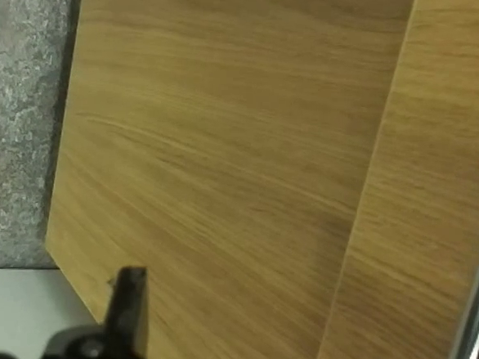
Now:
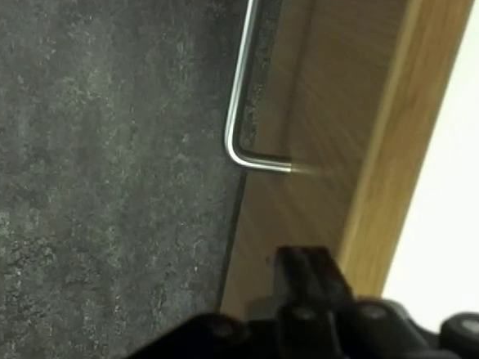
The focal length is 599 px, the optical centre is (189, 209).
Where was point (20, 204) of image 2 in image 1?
out of view
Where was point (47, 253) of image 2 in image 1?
out of view
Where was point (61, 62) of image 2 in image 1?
out of view
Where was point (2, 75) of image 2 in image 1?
out of view
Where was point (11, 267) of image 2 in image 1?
out of view
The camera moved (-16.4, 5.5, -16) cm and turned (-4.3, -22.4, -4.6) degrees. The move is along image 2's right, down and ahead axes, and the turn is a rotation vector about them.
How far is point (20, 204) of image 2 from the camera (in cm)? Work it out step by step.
Match in image 1: out of view, so can't triangulate
Depth by eye ≈ 109.0 cm
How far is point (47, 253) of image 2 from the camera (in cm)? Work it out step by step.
Match in image 1: out of view, so can't triangulate
Depth by eye ≈ 112.8 cm
